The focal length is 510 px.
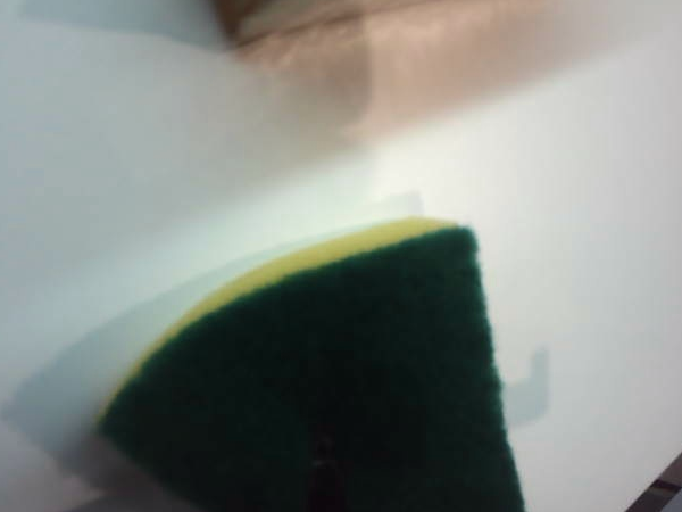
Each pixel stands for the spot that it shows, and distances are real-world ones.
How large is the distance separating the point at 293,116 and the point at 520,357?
0.089 metres

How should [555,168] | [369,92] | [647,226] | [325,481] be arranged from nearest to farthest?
[325,481], [369,92], [555,168], [647,226]

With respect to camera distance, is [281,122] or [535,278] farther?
[535,278]

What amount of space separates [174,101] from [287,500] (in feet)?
0.269

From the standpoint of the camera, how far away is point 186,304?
0.096m

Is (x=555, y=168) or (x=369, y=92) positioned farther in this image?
(x=555, y=168)

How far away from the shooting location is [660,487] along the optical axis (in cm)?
18.1

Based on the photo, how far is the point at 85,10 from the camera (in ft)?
0.276

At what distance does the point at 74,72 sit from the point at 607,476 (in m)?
0.181

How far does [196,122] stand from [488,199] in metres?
0.074

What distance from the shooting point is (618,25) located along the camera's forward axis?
0.149 meters

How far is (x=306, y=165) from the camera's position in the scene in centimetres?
10.5

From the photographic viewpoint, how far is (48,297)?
0.279 feet

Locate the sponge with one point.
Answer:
[347,376]

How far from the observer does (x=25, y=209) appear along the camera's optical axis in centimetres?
8.2

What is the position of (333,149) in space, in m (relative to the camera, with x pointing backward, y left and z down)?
(-0.108, 0.002, -0.022)

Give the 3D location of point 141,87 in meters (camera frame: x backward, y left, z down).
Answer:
(-0.089, 0.034, -0.029)

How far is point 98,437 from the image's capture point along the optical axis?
0.297ft
